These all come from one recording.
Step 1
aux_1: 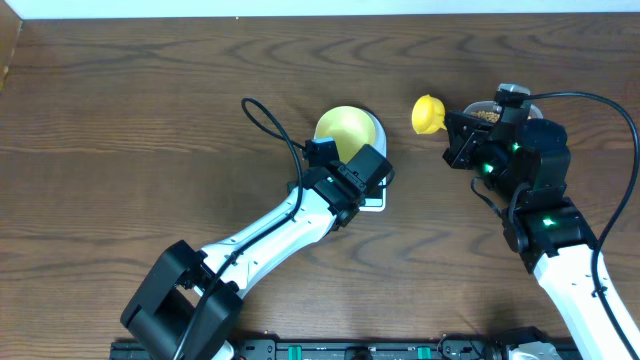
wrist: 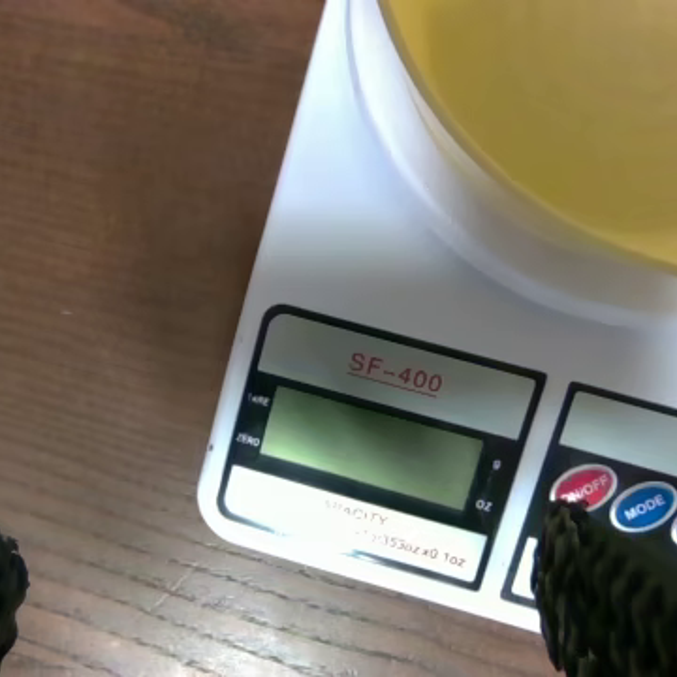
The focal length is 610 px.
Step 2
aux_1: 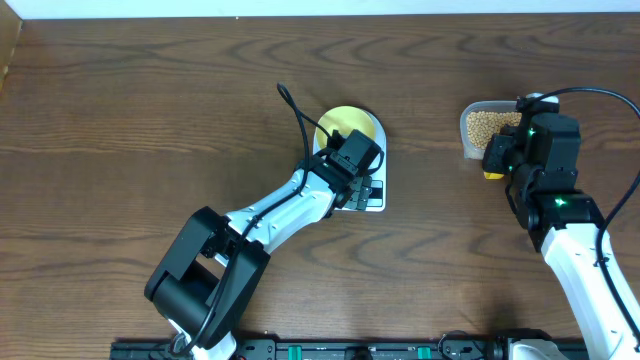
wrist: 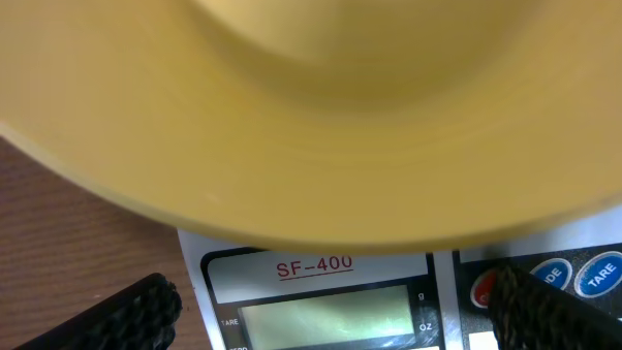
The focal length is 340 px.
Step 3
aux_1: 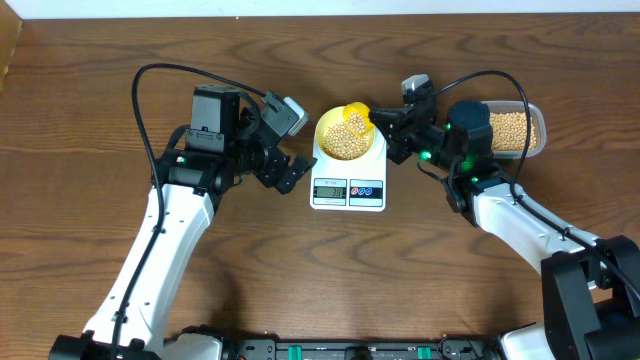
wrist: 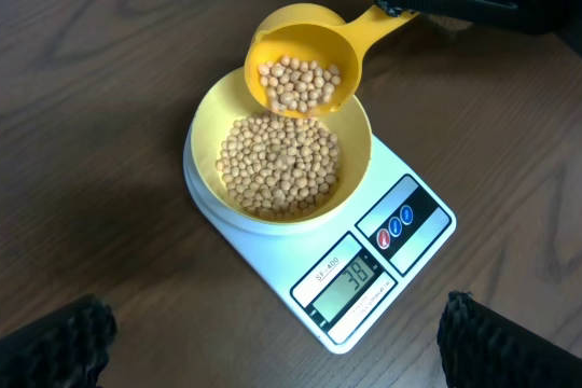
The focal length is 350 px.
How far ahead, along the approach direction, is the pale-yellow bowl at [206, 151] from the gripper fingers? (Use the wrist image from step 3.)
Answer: Around 166mm forward.
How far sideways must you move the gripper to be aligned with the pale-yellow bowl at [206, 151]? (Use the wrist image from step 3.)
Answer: 52mm left, roughly.
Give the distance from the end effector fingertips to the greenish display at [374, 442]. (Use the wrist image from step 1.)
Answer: About 60mm from the greenish display at [374, 442].
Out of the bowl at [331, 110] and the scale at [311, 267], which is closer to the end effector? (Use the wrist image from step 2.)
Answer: Pretty sure it's the scale.
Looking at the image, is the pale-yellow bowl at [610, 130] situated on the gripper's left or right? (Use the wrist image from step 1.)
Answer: My answer: right.
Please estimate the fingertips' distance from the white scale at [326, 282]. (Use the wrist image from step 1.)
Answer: 72mm, roughly.
